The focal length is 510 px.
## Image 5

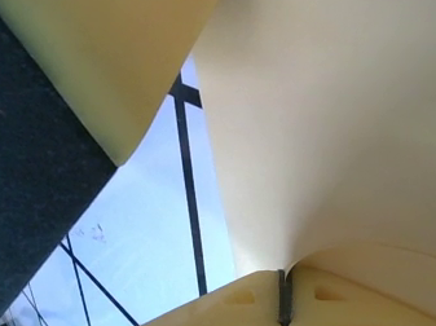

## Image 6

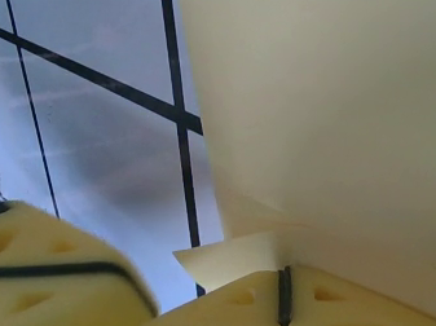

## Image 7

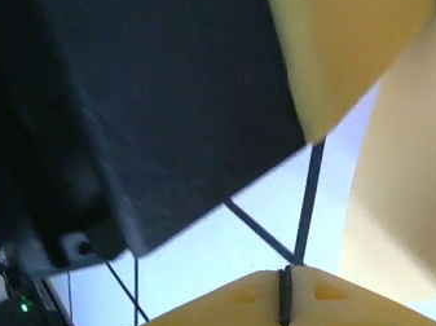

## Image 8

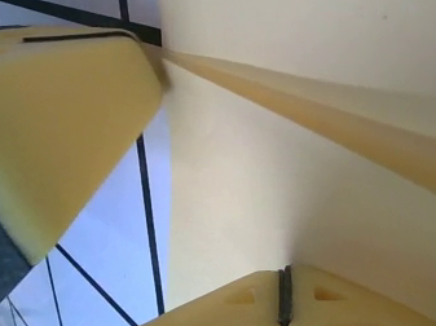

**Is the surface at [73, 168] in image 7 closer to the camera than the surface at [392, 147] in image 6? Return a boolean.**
False

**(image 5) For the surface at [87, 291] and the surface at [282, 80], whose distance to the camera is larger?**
The surface at [87, 291].

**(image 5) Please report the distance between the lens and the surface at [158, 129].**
4.9 inches.

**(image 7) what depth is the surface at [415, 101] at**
3.9 inches.

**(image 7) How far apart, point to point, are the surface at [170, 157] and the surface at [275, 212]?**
3.1 inches.

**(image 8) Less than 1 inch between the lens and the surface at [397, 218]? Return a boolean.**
False

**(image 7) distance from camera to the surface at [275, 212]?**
5.9 inches.

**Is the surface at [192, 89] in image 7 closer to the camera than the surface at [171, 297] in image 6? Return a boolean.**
True

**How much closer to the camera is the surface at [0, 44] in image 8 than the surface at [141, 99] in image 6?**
0.8 inches.

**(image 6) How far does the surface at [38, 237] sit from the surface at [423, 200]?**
2.7 inches.

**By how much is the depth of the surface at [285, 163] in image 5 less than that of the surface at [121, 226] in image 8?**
2.8 inches.

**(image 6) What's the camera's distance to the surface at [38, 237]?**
3.9 inches.

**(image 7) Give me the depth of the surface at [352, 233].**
4.9 inches.

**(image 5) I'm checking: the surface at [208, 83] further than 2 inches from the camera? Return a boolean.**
True

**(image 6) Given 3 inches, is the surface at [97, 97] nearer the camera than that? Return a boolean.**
False

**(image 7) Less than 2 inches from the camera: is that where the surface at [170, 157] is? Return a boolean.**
False

